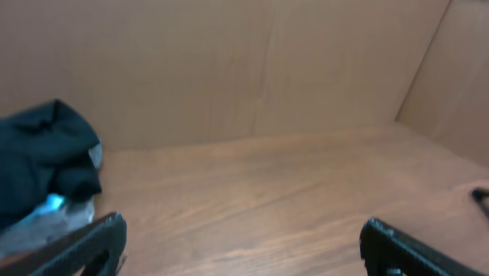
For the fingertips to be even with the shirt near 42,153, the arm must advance 24.1 centimetres.
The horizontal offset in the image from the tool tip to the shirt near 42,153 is 29.7 centimetres to the left.
